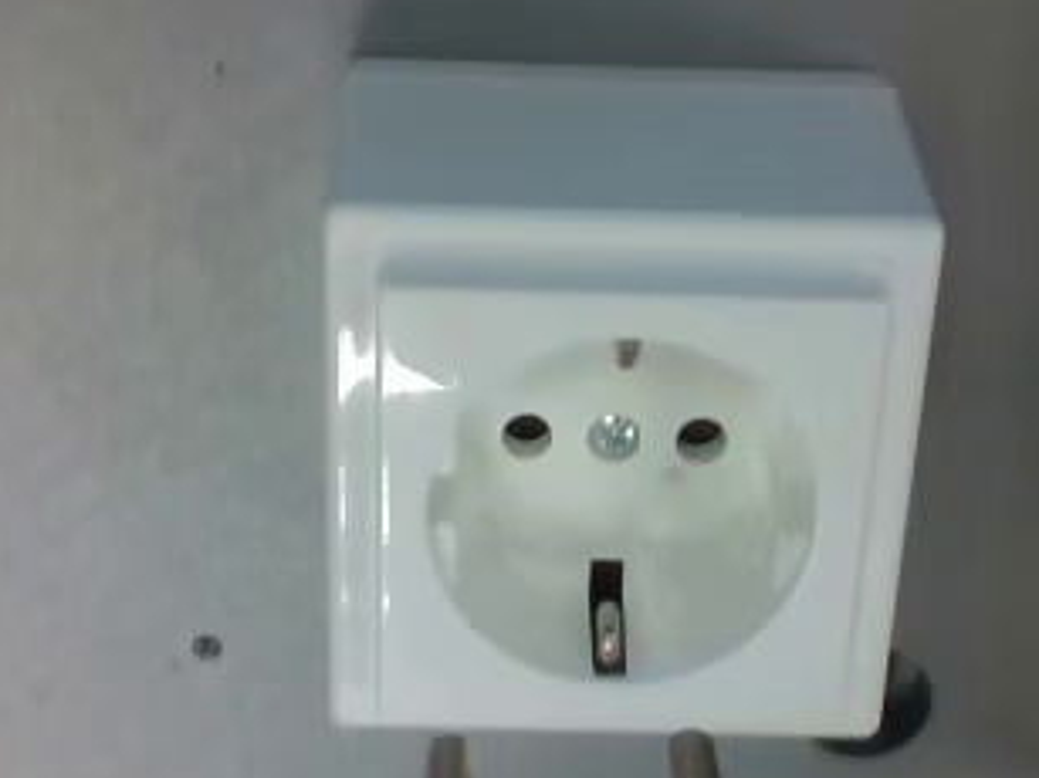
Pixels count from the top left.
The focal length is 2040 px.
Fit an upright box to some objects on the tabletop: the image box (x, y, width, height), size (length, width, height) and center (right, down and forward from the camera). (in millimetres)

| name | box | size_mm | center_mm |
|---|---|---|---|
| white power socket | [328, 64, 613, 673] | [61, 59, 51] | [10, -1, 228] |

